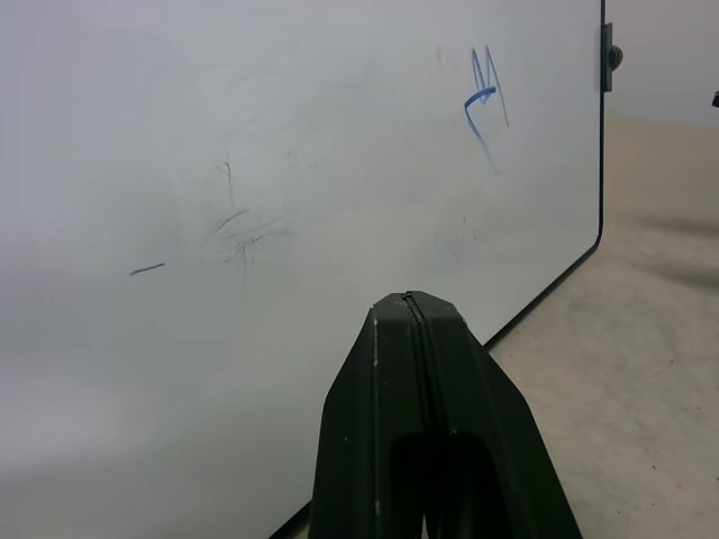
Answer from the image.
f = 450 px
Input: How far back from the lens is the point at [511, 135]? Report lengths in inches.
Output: About 7.6 in.
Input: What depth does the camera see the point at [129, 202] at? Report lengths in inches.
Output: About 3.6 in.
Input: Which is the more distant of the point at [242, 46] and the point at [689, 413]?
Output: The point at [689, 413].
